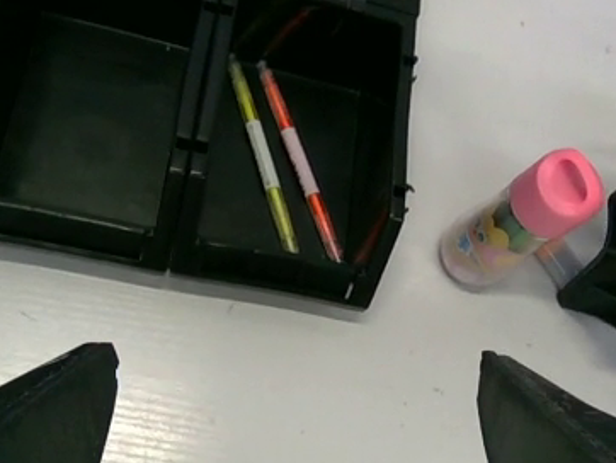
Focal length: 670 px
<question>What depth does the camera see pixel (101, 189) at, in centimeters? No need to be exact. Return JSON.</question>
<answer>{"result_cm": 41}</answer>
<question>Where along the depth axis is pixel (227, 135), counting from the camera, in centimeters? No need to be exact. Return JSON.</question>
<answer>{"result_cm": 45}</answer>
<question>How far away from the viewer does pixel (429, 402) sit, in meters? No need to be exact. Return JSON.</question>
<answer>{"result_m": 0.42}</answer>
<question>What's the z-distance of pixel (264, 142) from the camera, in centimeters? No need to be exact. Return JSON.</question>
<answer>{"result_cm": 44}</answer>
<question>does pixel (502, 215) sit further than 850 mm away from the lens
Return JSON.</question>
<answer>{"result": false}</answer>
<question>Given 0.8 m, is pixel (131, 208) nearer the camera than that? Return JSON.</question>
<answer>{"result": true}</answer>
